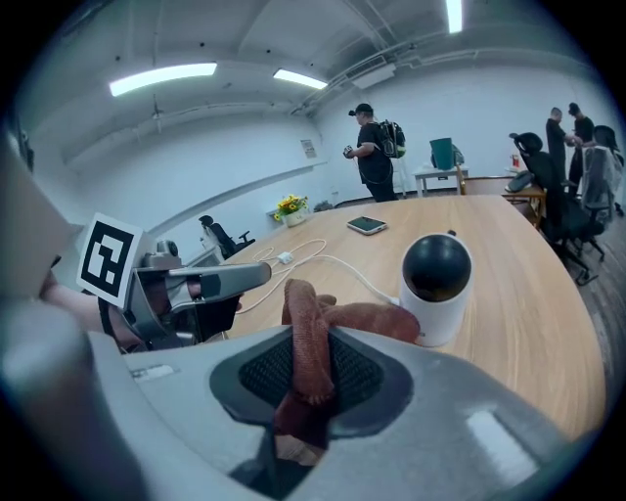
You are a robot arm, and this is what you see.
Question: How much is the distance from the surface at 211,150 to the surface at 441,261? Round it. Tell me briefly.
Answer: Estimated: 339 cm.

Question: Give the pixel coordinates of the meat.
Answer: The camera can't see the meat from here.

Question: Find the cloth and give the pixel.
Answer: 311,347

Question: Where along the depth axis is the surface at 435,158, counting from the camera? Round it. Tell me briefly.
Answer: 102 cm or so.

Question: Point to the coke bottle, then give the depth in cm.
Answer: I can't see the coke bottle here.

